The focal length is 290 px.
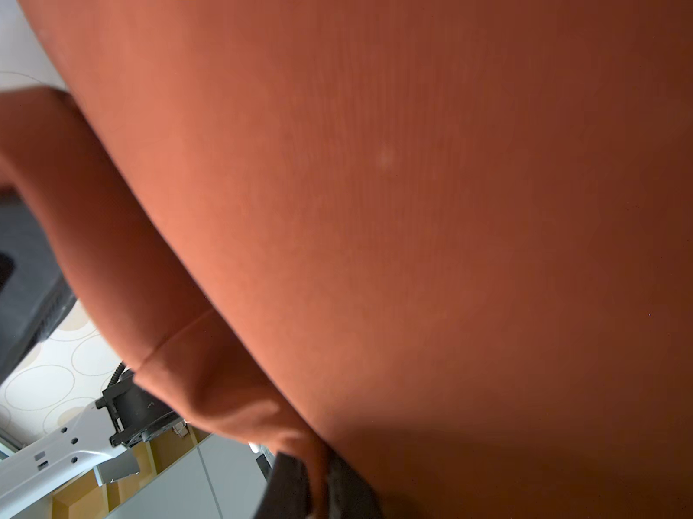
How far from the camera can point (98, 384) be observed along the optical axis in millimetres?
625

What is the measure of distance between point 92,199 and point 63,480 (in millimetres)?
434

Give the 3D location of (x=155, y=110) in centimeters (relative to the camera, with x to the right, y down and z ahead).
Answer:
(-3.3, -2.4, 4.7)

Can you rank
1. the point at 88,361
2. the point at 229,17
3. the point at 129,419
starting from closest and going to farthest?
the point at 229,17 → the point at 129,419 → the point at 88,361

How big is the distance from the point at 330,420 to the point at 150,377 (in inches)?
1.88

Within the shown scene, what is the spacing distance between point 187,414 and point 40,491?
41.0 cm

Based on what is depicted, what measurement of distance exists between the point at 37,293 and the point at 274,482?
73mm

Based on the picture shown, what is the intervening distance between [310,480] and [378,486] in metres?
0.020

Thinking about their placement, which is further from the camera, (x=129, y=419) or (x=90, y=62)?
(x=129, y=419)

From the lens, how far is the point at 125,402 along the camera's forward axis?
0.350m

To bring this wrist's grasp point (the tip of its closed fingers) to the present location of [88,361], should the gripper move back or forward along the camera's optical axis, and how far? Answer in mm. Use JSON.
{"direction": "forward", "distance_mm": 496}

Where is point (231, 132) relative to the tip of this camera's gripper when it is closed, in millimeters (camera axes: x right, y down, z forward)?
(-9, -69, -50)

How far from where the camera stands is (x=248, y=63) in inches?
1.62

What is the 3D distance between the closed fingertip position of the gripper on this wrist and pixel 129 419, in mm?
391

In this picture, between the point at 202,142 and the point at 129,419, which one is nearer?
the point at 202,142

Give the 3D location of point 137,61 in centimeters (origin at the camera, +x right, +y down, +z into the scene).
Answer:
(-3.5, -3.1, 4.5)

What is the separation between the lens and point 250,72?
4.2 cm

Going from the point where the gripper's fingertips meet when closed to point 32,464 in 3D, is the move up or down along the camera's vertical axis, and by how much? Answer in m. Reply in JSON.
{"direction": "down", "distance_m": 0.160}

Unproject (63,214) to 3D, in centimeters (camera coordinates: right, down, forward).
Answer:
(-6.1, -0.9, 5.7)

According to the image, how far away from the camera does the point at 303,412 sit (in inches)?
2.98

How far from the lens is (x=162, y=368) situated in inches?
2.78

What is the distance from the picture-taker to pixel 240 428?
7.8 centimetres

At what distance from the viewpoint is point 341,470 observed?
0.223 ft

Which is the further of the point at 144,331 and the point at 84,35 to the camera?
the point at 144,331

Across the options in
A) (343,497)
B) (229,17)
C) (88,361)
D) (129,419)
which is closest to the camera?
(229,17)

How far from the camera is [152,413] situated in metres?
0.358
